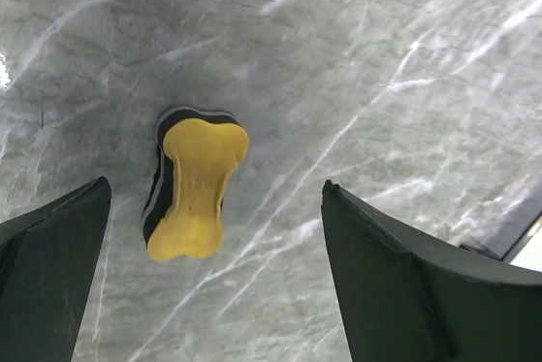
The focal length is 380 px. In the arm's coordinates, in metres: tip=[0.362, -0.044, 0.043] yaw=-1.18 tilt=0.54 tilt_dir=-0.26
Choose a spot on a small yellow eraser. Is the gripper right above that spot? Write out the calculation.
Small yellow eraser: at (193, 191)
Where the gripper would land: (205, 172)
Gap right in the picture ≈ -0.005 m
Gap up in the picture ≈ -0.010 m
Picture right, in the arm's axes = (cos(yaw), sin(yaw)) = (cos(-1.18), sin(-1.18)) = (0.381, -0.925)
Picture up, in the arm's axes = (-sin(yaw), cos(yaw)) = (0.925, 0.381)
Move = gap right * picture right + gap up * picture up = -0.005 * (0.381, -0.925) + (-0.010) * (0.925, 0.381) = (-0.011, 0.001) m
New position = tip + move = (0.362, -0.044) + (-0.011, 0.001) = (0.351, -0.043) m
Distance to move = sqrt((-0.011)^2 + 0.001^2) = 0.011 m
Lined up (within 0.02 m)? 0.011 < 0.02, so yes
